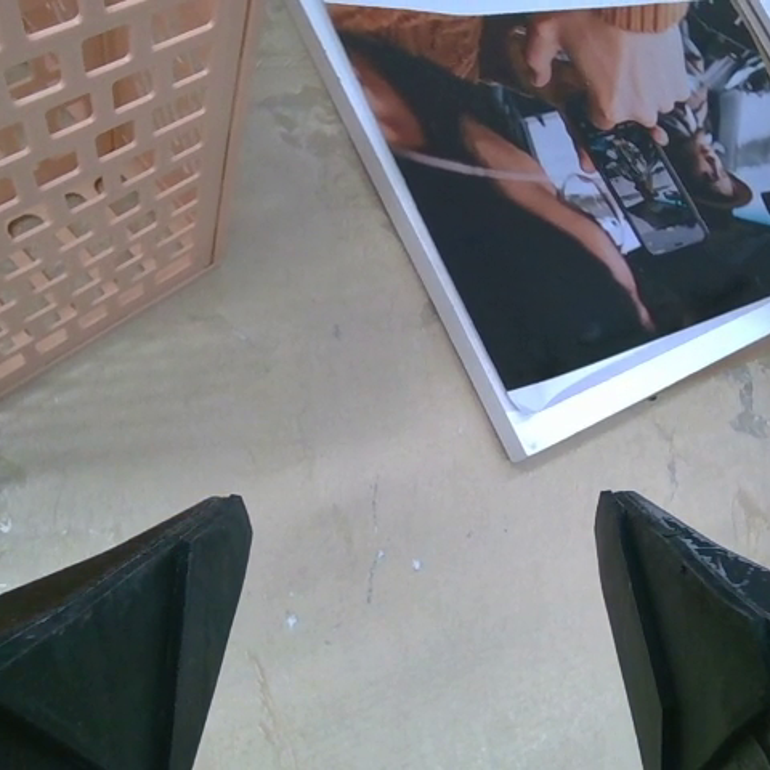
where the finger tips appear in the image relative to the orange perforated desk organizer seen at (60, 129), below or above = below
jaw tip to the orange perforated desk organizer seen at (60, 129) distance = 6.6 inches
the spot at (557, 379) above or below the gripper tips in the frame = above
